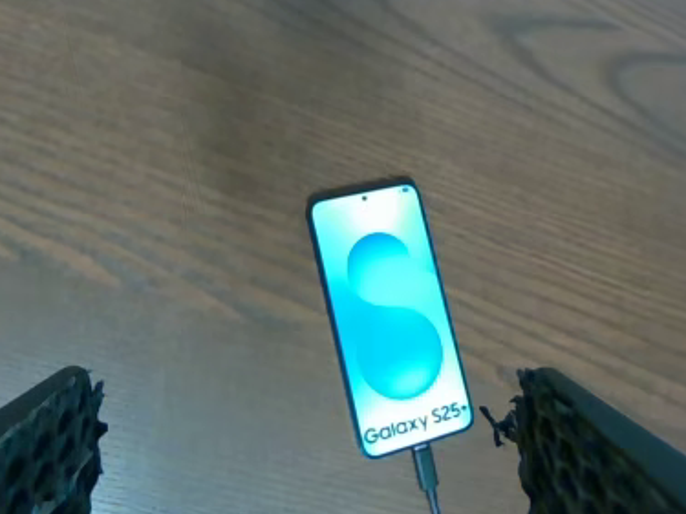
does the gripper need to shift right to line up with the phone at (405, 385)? Yes
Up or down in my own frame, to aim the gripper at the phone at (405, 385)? down
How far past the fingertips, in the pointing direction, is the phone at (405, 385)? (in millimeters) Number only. 200
